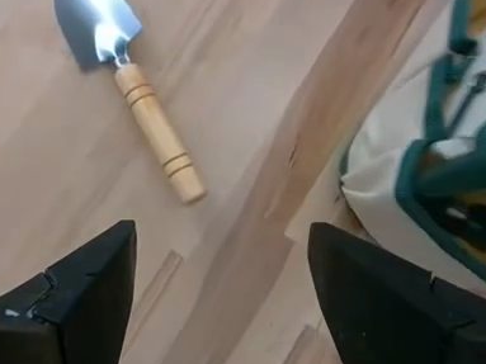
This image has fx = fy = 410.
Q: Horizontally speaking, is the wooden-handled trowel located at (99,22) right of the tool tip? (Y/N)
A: N.
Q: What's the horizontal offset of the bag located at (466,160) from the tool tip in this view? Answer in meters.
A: It comes to 0.091 m to the right.
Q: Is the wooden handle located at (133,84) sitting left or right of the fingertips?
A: Left, judging by the image.
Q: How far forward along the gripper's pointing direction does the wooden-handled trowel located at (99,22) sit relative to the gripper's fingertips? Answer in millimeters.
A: Estimated 178 mm.
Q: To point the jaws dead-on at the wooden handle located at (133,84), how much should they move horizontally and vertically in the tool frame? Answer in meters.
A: It's 0.042 m to the left and 0.022 m up in the gripper's frame.
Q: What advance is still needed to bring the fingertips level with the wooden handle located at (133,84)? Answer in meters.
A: 0.158 m from the fingertips.
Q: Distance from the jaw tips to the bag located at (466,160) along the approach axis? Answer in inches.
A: 1.7 in forward.
